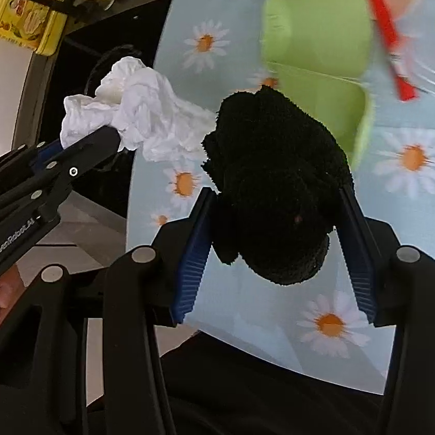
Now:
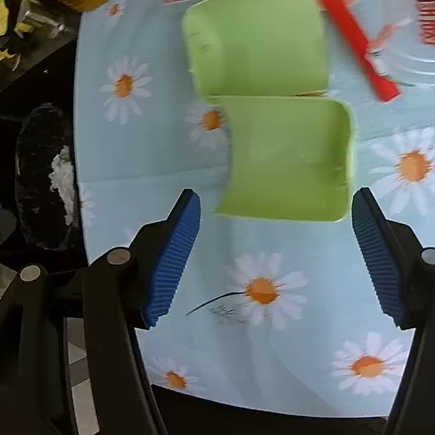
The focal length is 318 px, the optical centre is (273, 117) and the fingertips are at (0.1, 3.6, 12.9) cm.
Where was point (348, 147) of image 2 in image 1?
[362, 128]
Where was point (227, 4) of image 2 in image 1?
out of view
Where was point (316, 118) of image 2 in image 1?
[345, 99]
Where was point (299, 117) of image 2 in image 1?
[333, 96]
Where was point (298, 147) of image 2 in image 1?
[329, 118]
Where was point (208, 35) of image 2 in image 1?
[281, 18]
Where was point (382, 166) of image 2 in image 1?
[387, 151]
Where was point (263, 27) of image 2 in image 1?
[325, 21]
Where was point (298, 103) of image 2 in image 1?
[334, 84]
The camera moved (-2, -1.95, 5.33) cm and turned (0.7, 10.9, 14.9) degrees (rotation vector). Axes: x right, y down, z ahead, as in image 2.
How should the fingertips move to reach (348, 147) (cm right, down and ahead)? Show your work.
In image 1: (362, 128)
Lens distortion: small
Corrected for the turn = (362, 128) rotated by (-0.7, -10.9, -14.9) degrees = (300, 117)
Shift in x = 300 - 348 = -48 px
Pixels from centre = 300 - 273 = 27 px
Depth = (focal length * move right - pixels from centre * move ahead) / shift = (318 * (-2) - 27 * 5.33) / (-48) = (-636 - 143.91) / (-48) = -779.91 / (-48) = 16.2 cm
Right of the camera = (x - centre x) * depth / focal length = (348 - 273) * 16.2 / 318 = 3.8 cm
Down from the camera = (y - centre y) * depth / focal length = (147 - 117) * 16.2 / 318 = 1.5 cm
Offset = (right, down, depth) - fingertips = (3.8, 1.5, 16.2) - (0.1, 3.6, 12.9) = (3.7, -2.1, 3.3) cm
Between the fingers? no
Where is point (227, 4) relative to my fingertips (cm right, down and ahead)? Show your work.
In image 1: out of view, so can't triangulate
Depth by eye: about 18.9 cm
Right of the camera: about -2.9 cm
Down from the camera: about -7.1 cm
Offset = (right, down, depth) - fingertips = (-2.9, -7.1, 18.9) - (0.1, 3.6, 12.9) = (-3.0, -10.7, 6.0) cm
Between the fingers? no
